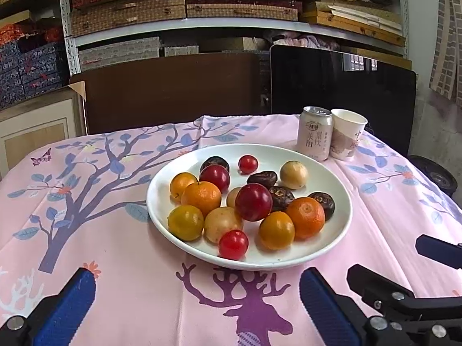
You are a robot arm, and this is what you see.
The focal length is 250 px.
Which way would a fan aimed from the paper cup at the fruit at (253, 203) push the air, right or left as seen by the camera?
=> left
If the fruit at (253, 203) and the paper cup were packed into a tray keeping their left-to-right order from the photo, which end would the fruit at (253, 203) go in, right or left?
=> left
